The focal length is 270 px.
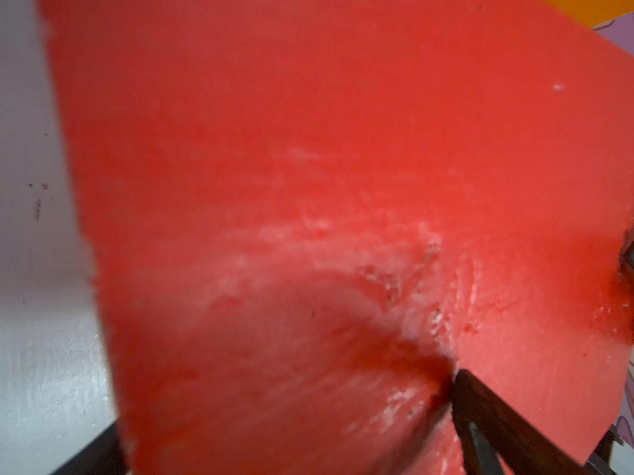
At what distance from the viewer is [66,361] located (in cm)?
14.1

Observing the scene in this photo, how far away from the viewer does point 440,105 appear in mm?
72

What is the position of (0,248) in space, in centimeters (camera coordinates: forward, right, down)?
(12.4, -14.8, 0.5)

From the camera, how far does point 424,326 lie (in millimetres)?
90

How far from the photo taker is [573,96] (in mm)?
113

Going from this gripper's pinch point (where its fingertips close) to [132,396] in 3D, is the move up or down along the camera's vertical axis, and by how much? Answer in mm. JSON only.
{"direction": "up", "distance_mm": 17}

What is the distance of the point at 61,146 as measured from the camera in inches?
5.22

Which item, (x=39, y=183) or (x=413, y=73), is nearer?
(x=413, y=73)

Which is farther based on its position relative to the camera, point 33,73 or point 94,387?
point 94,387

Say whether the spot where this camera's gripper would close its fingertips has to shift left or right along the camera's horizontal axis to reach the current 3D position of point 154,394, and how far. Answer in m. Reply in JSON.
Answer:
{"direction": "left", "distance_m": 0.035}

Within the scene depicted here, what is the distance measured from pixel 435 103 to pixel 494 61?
1.31 inches

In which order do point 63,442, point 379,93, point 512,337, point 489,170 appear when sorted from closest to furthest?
1. point 379,93
2. point 489,170
3. point 512,337
4. point 63,442

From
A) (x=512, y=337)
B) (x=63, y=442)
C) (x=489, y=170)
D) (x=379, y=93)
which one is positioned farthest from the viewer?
(x=63, y=442)

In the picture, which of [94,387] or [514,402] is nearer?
[514,402]

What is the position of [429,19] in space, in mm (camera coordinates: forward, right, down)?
(68, 29, -52)

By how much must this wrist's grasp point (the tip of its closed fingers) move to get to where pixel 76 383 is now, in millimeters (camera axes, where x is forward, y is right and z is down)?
(48, -130, 25)

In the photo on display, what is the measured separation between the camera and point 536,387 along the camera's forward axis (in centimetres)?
13.6

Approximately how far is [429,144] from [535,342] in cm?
11.6

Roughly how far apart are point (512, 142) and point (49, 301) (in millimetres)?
219

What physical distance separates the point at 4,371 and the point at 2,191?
0.08 meters

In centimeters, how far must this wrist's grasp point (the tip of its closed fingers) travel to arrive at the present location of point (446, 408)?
5.2

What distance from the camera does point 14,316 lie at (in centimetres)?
12.8

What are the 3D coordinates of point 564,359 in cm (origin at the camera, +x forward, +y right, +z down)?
(14.8, 13.7, 6.3)

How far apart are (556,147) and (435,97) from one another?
0.266ft

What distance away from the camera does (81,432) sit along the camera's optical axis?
148 millimetres

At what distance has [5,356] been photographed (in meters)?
0.13

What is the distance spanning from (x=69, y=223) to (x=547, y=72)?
225mm
